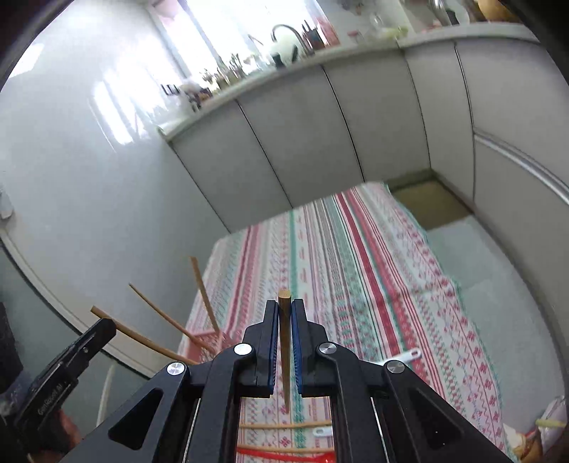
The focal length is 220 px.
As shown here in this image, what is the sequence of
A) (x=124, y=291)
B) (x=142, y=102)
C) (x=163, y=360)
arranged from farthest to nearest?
1. (x=142, y=102)
2. (x=124, y=291)
3. (x=163, y=360)

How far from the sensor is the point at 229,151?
3.089 ft

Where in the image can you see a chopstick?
(284,342)

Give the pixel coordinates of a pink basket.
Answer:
[208,338]

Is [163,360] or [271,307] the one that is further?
[163,360]

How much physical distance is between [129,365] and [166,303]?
0.32m

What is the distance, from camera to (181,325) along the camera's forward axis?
2.195 feet

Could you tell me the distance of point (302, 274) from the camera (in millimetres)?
488

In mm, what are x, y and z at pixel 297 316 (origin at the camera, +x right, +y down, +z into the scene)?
(5, 30, 97)

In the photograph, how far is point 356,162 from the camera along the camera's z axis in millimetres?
938

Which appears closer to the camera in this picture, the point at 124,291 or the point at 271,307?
the point at 271,307

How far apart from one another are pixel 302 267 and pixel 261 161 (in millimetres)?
671

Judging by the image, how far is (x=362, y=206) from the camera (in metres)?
0.56

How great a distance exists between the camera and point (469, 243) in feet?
2.04

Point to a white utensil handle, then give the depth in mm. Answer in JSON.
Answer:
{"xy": [408, 354], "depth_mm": 254}

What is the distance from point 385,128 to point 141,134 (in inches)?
42.36

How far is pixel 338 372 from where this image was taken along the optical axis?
0.200ft

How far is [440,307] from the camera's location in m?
0.27

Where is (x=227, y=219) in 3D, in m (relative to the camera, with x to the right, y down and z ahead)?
(-0.327, -0.175, 1.189)

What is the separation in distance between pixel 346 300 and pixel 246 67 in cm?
149.2
